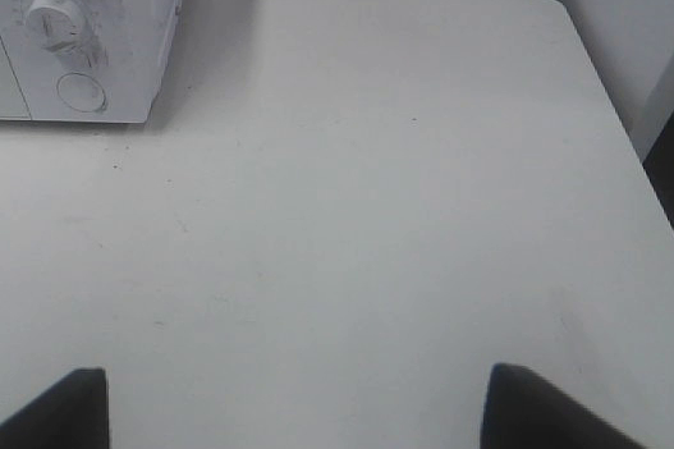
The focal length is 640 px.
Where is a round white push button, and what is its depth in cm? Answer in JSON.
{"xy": [82, 92], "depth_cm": 49.9}
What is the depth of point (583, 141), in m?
0.537
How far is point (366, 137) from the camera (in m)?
0.539
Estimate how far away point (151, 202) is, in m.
0.485
